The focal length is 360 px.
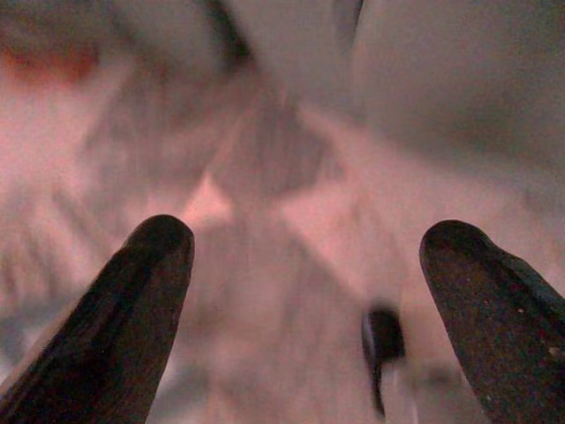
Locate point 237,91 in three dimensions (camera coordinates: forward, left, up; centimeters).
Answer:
(77.9, 10.4, 26.2)

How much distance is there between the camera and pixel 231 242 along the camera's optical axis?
2.287 ft

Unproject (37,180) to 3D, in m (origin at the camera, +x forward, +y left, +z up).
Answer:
(0.837, 0.587, 0.073)

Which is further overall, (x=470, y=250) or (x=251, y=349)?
(x=251, y=349)

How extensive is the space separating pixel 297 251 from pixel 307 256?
2.1cm

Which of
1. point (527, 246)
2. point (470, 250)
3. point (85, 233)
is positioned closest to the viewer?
point (470, 250)

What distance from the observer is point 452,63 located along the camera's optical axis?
25.7cm

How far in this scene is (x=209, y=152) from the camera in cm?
75.3

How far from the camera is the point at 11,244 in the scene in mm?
812

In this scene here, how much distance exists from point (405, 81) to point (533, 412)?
0.27 meters

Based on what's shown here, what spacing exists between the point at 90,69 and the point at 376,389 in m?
0.94

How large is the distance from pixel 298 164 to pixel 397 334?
358 millimetres

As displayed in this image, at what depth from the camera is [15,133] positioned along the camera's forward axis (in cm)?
87.2

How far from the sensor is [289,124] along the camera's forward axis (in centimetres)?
72.3

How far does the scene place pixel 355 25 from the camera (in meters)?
0.29

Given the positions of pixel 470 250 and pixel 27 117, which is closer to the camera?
pixel 470 250

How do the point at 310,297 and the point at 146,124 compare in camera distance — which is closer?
the point at 310,297

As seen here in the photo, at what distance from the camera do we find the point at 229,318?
0.67 m

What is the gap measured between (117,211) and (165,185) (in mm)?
123

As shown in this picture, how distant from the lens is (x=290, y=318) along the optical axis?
653mm

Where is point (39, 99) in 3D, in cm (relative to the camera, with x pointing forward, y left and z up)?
(87.6, 61.0, 27.8)

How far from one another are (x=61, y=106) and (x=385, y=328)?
2.906 ft

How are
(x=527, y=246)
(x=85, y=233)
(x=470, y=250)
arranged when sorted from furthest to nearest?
(x=85, y=233) → (x=527, y=246) → (x=470, y=250)
